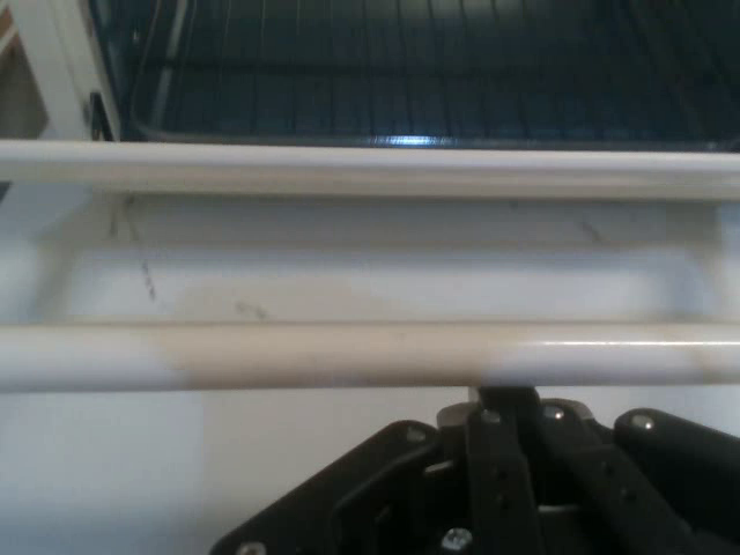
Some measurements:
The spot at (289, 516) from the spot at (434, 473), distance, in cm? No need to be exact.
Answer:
That's roughly 3 cm.
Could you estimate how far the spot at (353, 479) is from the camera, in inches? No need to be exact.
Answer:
It's roughly 5 in from the lens.
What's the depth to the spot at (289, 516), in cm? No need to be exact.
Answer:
Roughly 11 cm.
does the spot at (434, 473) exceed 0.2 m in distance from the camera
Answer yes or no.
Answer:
no
